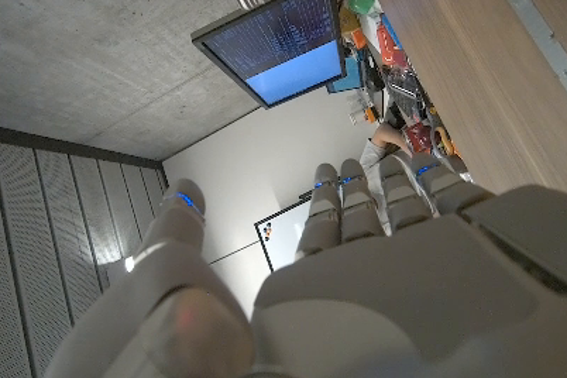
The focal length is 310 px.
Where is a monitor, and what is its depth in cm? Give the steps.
Location: (272, 45)
Endpoints: (225, 71), (337, 24)
Apparent size = sqrt((337 - 225)**2 + (71 - 24)**2) = 121 px
Real size ~ 36.8 cm
Distance from the camera = focal length * real size / apparent size = 310 * 36.8 / 121 = 94.3 cm
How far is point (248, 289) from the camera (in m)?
2.28
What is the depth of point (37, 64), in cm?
128.3
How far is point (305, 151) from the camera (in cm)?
231.5
